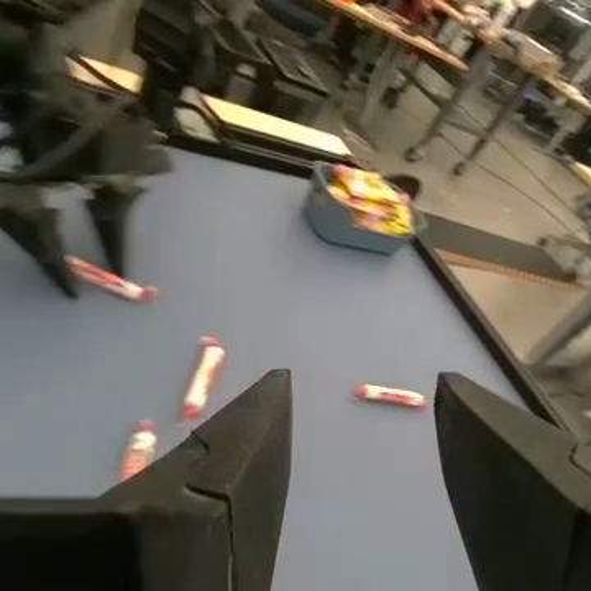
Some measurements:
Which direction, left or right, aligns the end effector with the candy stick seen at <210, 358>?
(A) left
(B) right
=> A
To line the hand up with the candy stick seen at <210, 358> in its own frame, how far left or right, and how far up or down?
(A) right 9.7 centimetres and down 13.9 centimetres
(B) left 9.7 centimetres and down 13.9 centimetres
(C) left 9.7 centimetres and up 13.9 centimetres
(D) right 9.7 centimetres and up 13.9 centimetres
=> B
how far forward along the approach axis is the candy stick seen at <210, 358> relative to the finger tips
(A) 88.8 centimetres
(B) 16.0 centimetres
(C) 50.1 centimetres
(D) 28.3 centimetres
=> D
